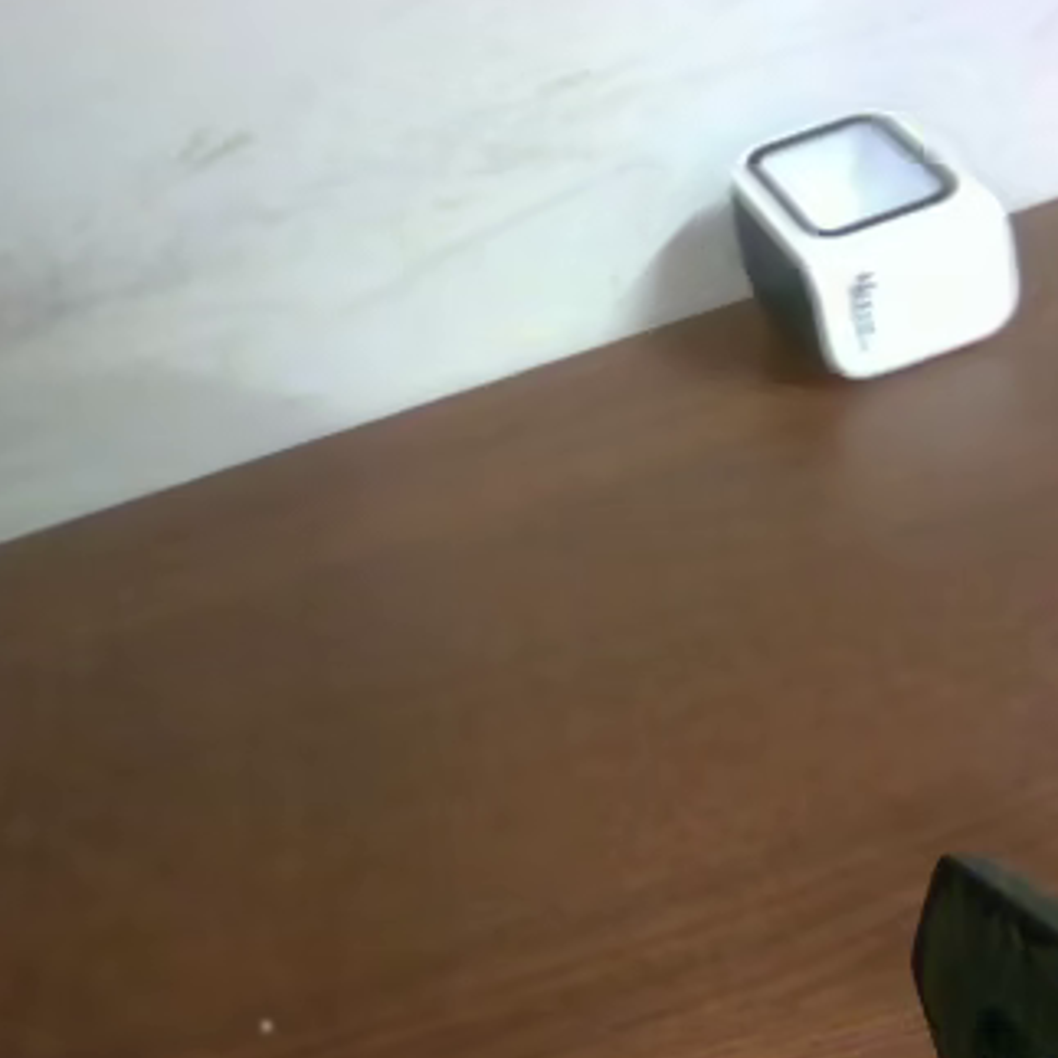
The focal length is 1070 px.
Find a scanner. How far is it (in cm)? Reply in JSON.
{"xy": [876, 244], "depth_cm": 47.1}
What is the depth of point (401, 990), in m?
0.29
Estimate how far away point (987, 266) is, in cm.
47.1
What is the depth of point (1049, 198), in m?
0.60
